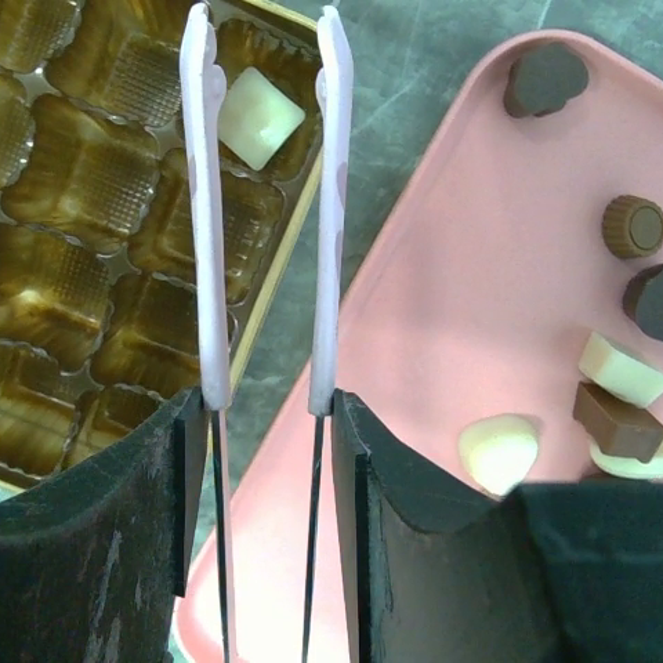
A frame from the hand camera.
Q1. If I slice the image with a vertical cut through the gripper, which piece, right or left, would contain the dark chocolate seen at (549, 69)?
A1. right

Q2. Does the right half of the photo contain more or less of the pink tray seen at (488, 283) than the left half?
A2. more

